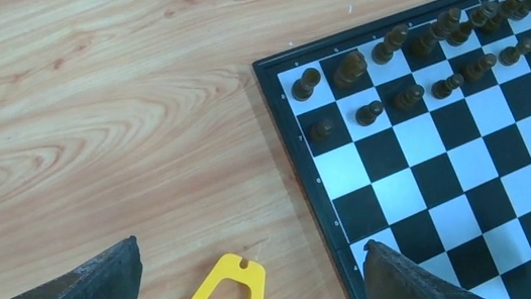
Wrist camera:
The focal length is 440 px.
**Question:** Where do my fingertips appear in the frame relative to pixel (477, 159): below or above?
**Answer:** below

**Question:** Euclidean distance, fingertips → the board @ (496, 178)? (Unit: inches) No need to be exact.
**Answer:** 11 inches

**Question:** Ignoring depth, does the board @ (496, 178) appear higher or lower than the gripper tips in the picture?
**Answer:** higher

